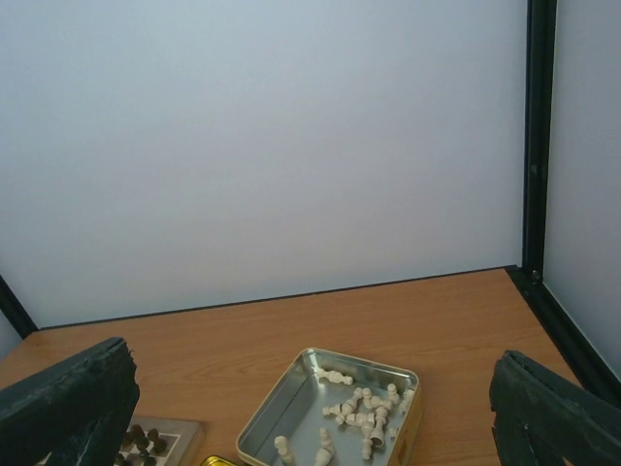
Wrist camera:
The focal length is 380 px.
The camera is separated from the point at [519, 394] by 8.1 centimeters.
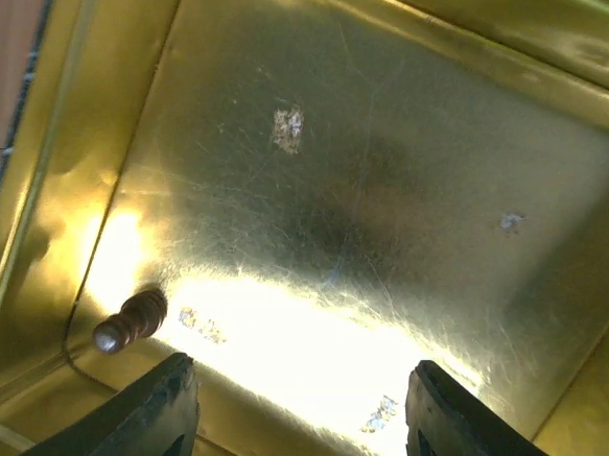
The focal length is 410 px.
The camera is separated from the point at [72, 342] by 15.9 centimeters.
